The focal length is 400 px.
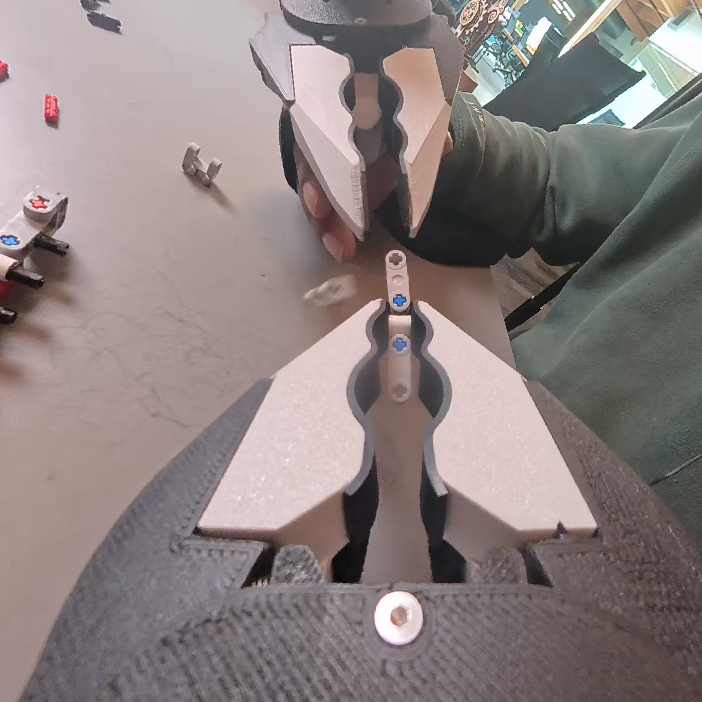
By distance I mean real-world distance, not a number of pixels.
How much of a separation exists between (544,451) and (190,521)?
0.063m

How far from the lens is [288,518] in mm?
68

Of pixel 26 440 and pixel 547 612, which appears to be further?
pixel 26 440

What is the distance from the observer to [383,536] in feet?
0.577

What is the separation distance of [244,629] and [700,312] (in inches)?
11.78

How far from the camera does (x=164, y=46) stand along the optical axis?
0.283m

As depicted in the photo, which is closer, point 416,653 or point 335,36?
point 416,653

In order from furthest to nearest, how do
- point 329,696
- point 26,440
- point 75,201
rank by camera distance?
point 75,201
point 26,440
point 329,696

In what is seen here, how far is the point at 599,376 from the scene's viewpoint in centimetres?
25.2

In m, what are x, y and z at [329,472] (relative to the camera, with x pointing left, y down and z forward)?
(0.003, 0.022, 0.075)

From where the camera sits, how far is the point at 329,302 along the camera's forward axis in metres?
0.238

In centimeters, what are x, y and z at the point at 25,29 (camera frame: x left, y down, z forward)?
(15.9, -16.1, 22.2)

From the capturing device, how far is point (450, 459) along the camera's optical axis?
75 millimetres

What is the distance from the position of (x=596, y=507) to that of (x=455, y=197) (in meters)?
0.327

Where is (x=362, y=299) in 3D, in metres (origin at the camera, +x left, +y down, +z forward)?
(-0.010, -0.033, 0.257)

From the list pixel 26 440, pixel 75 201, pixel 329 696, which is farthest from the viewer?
pixel 75 201

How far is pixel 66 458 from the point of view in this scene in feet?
0.443

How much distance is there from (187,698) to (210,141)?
0.901 feet

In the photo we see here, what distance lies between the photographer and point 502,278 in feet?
7.532

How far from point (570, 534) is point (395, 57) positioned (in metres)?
0.200

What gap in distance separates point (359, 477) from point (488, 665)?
0.034 meters

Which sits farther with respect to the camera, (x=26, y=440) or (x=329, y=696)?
(x=26, y=440)

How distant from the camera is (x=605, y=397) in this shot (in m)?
0.244
